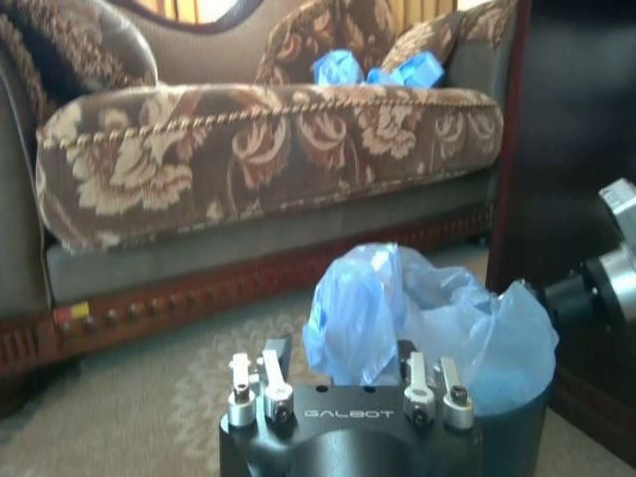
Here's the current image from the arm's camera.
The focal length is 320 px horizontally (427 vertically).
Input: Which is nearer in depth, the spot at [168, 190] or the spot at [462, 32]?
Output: spot at [168, 190]
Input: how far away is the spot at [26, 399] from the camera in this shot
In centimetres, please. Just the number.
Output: 67.0
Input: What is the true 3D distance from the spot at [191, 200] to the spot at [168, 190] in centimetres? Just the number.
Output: 4.3
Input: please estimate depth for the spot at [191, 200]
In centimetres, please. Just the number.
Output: 64.2
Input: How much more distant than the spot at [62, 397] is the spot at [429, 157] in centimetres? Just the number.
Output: 26.1
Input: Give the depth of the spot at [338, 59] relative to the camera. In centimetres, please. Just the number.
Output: 127.5
